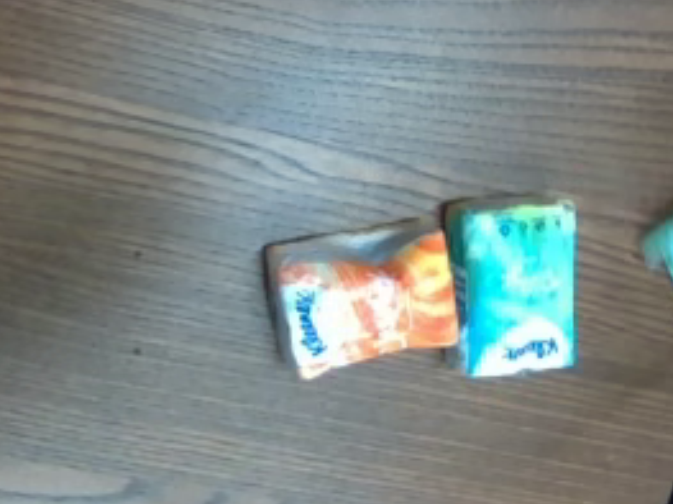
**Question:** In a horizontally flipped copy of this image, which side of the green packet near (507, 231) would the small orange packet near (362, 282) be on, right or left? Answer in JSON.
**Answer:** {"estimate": "right"}

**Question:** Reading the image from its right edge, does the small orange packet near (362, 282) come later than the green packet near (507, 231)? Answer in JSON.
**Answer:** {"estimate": "yes"}

